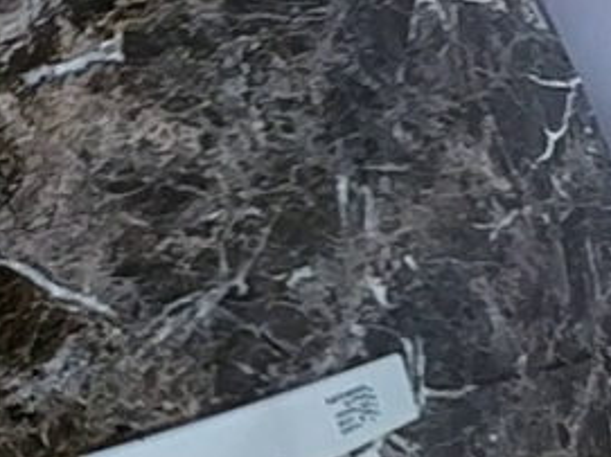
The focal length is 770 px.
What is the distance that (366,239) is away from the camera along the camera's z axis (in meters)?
0.33

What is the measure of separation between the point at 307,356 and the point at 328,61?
0.452 feet

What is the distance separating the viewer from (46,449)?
19.4 centimetres

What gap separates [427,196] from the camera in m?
0.37

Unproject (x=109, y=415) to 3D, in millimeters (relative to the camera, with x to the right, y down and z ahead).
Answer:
(-56, 53, 212)

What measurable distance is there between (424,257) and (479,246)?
0.06 meters

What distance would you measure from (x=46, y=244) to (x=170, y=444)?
0.07 m

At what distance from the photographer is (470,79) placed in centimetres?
45.1

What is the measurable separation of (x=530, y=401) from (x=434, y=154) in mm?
141

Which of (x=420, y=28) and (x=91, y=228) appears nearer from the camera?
(x=91, y=228)

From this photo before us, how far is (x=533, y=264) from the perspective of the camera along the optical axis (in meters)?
0.44

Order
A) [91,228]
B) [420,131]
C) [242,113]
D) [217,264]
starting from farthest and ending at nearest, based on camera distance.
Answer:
[420,131] > [242,113] > [217,264] > [91,228]

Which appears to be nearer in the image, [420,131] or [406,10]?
[420,131]

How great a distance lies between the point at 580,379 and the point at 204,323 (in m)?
0.29

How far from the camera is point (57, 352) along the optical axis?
206mm

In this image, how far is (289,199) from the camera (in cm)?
29.8

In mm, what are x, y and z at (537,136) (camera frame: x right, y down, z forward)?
(157, -62, 505)

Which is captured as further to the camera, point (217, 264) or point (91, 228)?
point (217, 264)

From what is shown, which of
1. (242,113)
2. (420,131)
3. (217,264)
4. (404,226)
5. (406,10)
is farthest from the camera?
(406,10)

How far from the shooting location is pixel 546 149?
0.51m

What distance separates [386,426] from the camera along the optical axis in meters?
0.29

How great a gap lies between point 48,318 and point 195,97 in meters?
0.10

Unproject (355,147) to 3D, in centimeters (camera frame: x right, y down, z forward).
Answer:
(2.2, -3.6, 34.1)
